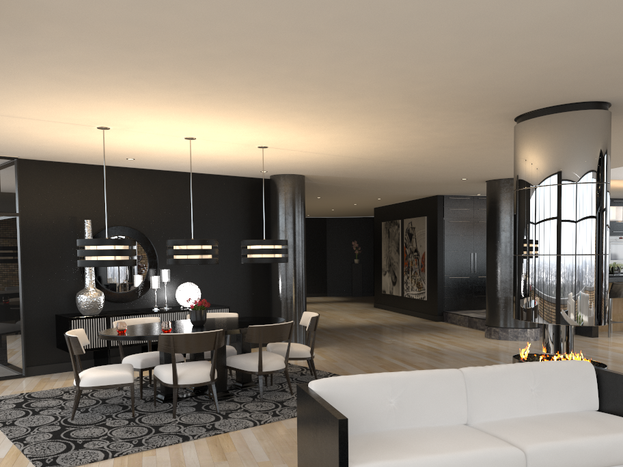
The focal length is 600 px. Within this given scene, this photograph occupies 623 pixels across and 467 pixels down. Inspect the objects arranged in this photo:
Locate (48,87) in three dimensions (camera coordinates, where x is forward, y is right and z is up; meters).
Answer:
(4.49, -1.89, 1.04)

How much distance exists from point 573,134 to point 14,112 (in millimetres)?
4668

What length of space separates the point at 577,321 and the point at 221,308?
5084mm

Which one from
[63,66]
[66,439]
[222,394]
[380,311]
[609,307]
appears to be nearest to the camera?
[63,66]

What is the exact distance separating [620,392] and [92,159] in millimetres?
6545

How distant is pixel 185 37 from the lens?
138 inches

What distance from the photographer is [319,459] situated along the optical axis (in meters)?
3.06

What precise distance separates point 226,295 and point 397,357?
9.17 feet

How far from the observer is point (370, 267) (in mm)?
20803

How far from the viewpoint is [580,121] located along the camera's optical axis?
500cm

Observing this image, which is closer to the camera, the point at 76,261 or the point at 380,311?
the point at 76,261

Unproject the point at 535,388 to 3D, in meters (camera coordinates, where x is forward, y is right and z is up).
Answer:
(3.74, 1.42, -0.99)

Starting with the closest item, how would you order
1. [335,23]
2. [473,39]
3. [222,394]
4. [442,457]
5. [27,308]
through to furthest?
[442,457] → [335,23] → [473,39] → [222,394] → [27,308]

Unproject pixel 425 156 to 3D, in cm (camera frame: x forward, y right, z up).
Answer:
(773, 145, 98)

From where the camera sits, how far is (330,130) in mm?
6101

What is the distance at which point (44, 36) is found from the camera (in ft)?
11.4

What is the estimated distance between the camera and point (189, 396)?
6.24 m

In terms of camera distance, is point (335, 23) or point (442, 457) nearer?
point (442, 457)

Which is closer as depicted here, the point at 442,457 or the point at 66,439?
the point at 442,457

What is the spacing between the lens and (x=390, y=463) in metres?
2.82

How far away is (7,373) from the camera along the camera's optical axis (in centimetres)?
742

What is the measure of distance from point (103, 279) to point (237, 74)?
493 centimetres

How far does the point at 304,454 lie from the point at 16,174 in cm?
589
